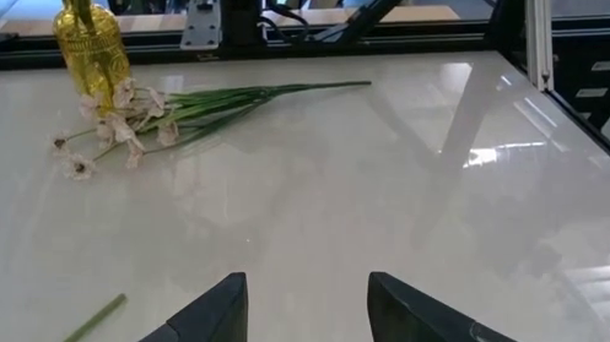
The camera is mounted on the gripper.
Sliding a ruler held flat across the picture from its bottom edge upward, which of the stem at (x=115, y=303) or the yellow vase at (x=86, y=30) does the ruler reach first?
the stem
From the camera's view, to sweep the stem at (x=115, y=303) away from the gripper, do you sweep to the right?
no
